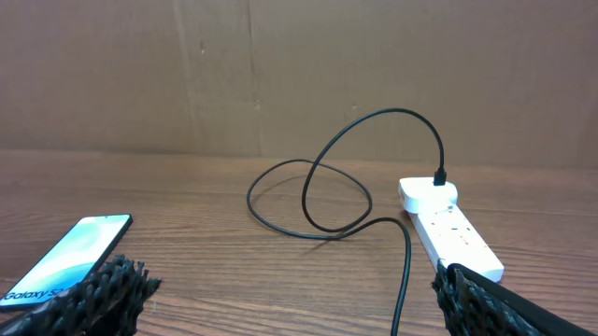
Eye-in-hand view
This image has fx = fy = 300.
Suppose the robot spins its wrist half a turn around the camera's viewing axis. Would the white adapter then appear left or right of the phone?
left
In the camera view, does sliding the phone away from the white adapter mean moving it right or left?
left
